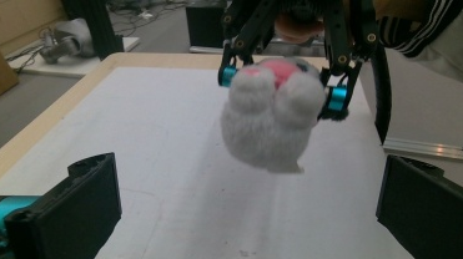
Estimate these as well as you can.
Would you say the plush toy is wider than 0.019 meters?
Yes.
